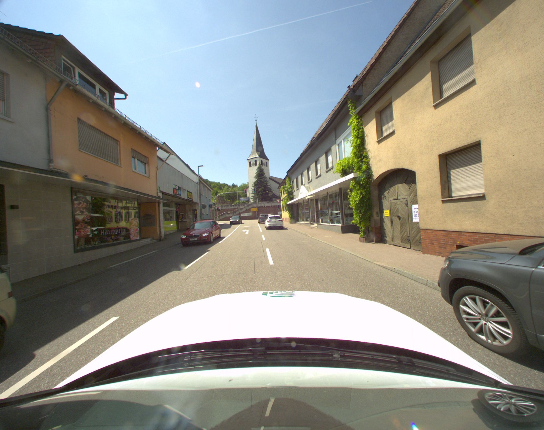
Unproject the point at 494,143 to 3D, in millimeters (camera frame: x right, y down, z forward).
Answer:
(4745, -1503, 4413)

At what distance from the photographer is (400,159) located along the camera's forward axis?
7.28m

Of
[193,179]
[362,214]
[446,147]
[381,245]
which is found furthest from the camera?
[193,179]

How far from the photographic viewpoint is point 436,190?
5911 millimetres

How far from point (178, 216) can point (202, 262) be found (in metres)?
21.2

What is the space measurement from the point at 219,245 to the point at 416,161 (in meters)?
9.59

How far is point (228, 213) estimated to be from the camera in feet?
206

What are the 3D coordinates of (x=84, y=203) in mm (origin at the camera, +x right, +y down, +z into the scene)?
(-7624, -407, 8130)

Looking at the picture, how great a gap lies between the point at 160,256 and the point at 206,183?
2346cm

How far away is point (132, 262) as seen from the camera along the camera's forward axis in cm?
841

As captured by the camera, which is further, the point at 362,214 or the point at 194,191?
the point at 194,191

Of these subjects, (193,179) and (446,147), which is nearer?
(446,147)

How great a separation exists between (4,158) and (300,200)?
19552 mm

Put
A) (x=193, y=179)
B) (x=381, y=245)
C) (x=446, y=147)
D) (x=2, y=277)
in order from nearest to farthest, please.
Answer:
(x=2, y=277), (x=446, y=147), (x=381, y=245), (x=193, y=179)

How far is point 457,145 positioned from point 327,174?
9.61 meters

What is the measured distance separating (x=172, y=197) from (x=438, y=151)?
63.0 feet

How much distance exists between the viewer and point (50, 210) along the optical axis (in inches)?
267

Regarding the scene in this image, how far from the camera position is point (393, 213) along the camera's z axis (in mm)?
8250

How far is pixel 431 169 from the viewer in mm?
6044

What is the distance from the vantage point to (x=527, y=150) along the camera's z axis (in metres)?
3.89

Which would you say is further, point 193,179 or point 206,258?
point 193,179

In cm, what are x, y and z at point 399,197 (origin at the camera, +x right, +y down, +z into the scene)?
(476, -62, 783)

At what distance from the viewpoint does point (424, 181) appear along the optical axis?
631cm
